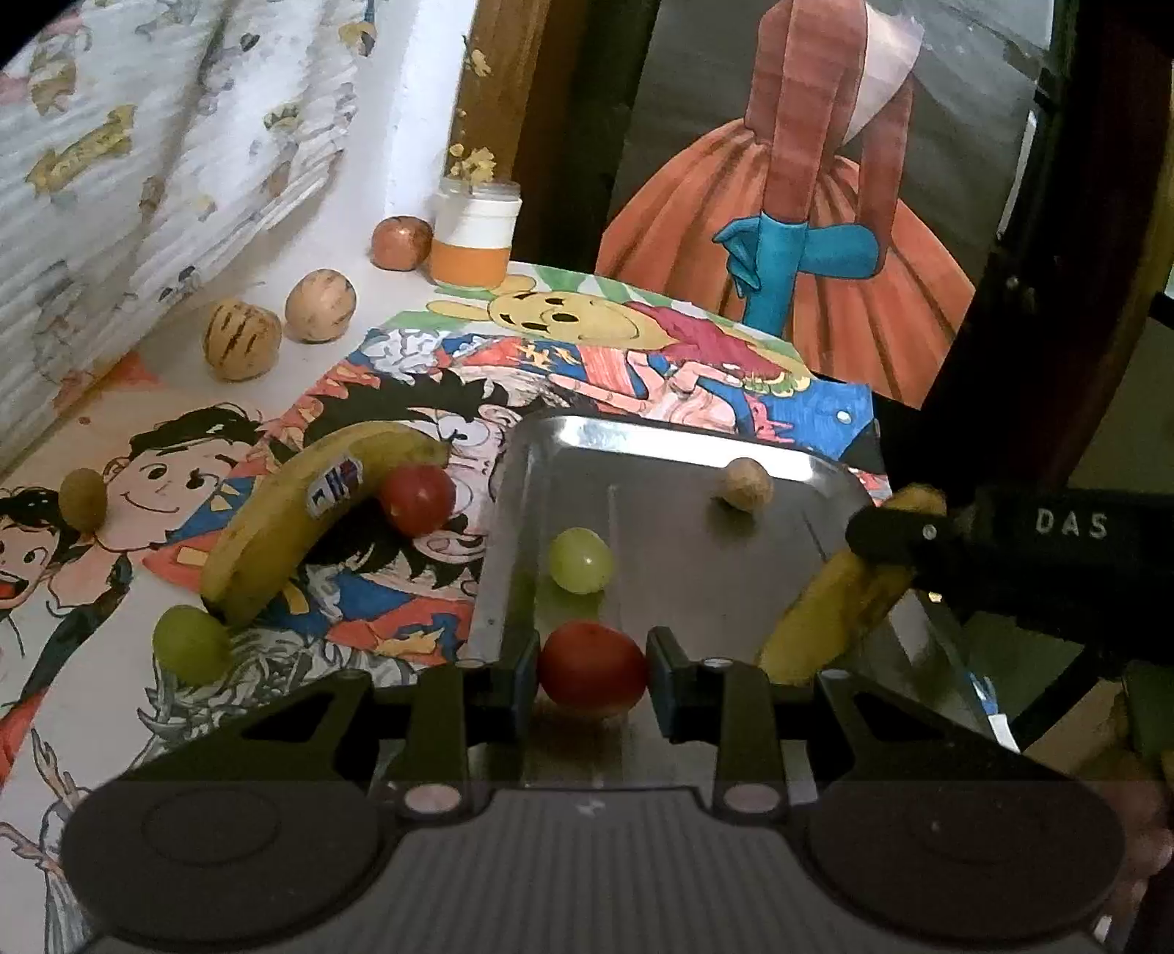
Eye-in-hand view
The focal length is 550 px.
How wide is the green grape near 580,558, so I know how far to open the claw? 24 mm
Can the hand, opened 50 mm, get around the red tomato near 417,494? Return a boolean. true
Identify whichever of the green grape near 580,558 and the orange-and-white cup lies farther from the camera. the orange-and-white cup
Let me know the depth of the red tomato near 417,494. 205 mm
